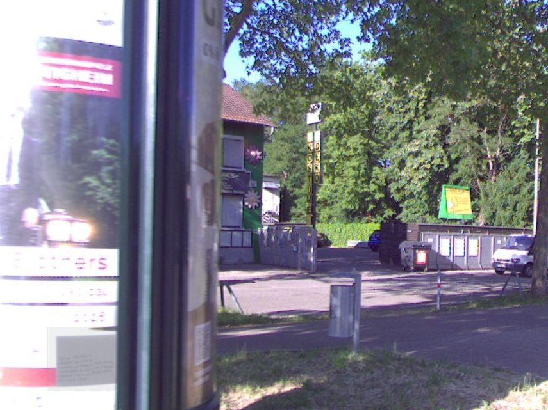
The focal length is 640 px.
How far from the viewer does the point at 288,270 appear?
89.6 feet

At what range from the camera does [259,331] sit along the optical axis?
9.61 m

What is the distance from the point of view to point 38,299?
296cm

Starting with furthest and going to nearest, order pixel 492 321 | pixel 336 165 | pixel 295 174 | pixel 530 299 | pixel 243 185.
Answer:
pixel 295 174 → pixel 336 165 → pixel 243 185 → pixel 530 299 → pixel 492 321

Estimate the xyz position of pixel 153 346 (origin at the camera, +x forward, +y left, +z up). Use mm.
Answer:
(8369, 1517, -1755)

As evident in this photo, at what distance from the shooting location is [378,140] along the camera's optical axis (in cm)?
5865

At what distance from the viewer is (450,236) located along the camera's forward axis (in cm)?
3180

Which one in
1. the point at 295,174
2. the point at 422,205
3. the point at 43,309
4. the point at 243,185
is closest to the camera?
the point at 43,309

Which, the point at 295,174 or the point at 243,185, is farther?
the point at 295,174

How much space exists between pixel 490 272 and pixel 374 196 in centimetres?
2575

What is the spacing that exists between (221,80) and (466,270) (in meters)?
28.3

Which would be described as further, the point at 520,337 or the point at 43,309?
the point at 520,337

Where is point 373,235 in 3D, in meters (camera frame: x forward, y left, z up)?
(42.69, -6.78, -1.95)

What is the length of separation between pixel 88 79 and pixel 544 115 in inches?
538

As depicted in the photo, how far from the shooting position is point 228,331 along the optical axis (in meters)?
9.55

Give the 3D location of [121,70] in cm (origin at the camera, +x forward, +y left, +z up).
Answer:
(307, 68, 59)

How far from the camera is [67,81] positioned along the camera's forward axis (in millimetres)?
3015

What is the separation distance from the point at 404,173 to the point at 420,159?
1.45 metres

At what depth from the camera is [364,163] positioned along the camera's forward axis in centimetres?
5053

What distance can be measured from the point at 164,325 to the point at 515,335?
208 inches

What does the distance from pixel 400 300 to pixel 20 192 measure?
566 inches

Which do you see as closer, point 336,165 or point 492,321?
point 492,321

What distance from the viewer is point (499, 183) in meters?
39.0
